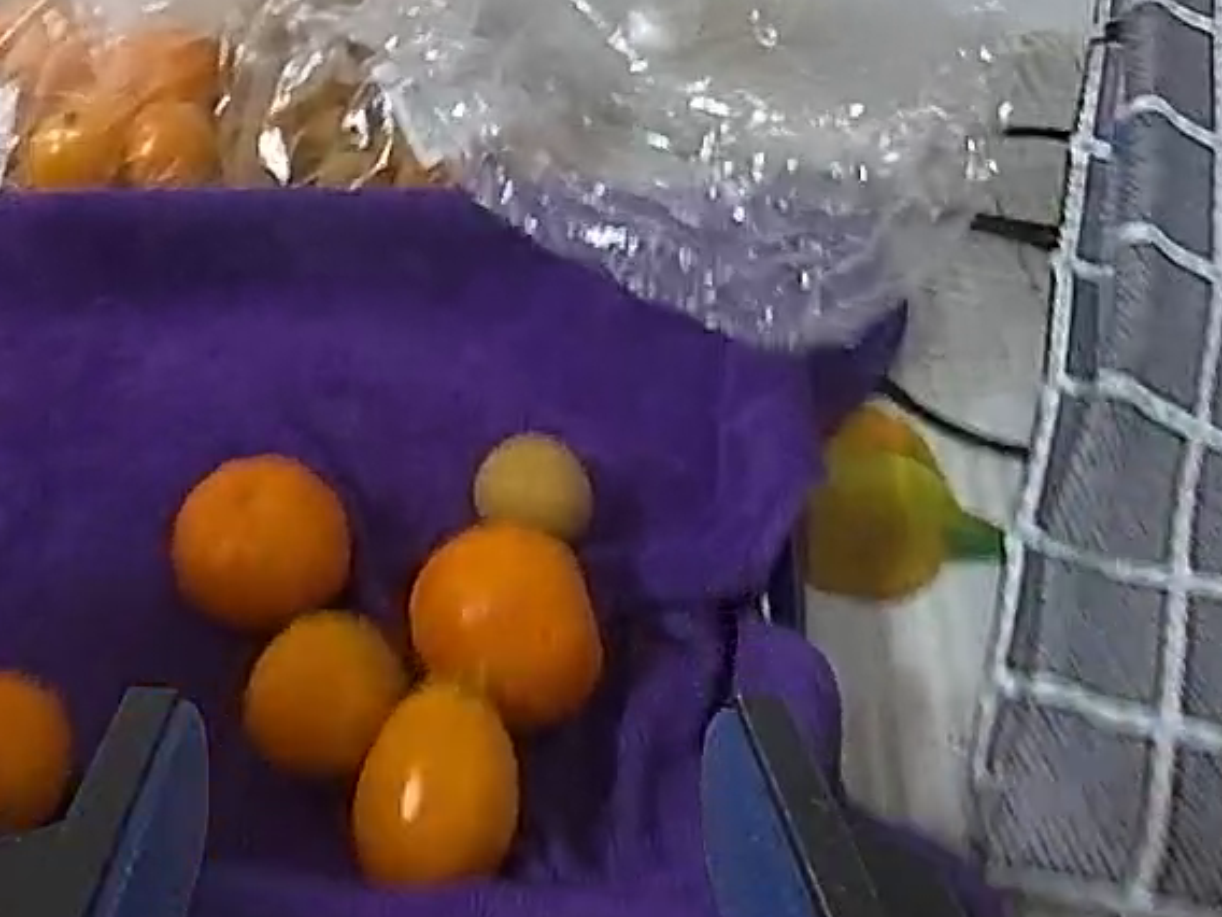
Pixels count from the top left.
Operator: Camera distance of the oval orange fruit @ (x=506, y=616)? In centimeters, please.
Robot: about 25.7 cm
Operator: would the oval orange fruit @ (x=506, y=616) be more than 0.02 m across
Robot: yes
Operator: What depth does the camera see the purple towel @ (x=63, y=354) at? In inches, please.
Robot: about 14.9 in
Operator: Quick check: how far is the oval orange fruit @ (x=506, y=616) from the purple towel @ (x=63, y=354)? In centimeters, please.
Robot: about 18.3 cm
